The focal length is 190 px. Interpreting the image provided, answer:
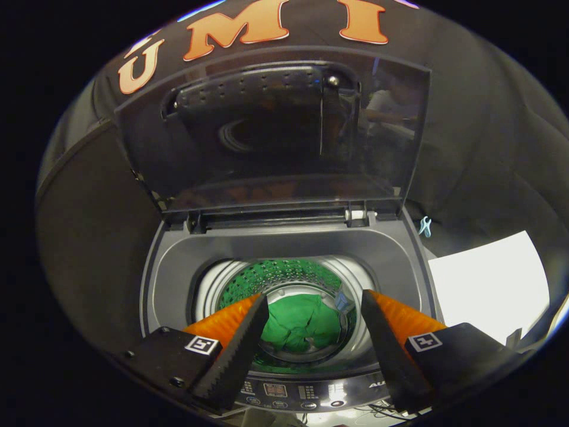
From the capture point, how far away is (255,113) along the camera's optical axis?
16.3 centimetres

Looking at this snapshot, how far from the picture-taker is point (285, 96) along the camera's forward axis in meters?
0.148

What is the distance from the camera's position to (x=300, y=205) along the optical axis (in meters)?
0.260

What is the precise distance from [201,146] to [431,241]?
1413 mm

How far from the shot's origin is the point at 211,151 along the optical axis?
0.196 meters

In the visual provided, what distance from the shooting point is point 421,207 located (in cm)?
90.5

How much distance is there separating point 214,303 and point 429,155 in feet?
3.226

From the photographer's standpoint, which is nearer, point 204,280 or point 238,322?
point 238,322

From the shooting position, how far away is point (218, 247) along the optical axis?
0.288 metres

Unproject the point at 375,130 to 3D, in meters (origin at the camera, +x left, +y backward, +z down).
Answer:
(-0.094, -0.170, -0.105)

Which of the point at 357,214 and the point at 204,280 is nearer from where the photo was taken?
the point at 357,214

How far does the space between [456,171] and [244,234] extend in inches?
39.59

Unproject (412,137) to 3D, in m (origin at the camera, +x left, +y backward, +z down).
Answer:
(-0.140, -0.164, -0.102)

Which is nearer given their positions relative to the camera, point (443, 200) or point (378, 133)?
point (378, 133)

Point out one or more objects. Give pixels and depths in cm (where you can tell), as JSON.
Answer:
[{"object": "drum", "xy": [280, 274], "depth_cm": 31.5}, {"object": "white sheet", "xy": [491, 287]}, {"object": "control panel", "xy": [298, 392]}, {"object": "washing machine", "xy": [168, 279], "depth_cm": 23.3}, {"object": "clear lid", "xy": [274, 130]}, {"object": "small pale blue clip", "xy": [425, 226], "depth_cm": 99.2}]

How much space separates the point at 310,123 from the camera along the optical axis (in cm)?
17.2

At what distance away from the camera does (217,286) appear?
30.1cm

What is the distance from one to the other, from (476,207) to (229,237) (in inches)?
47.88
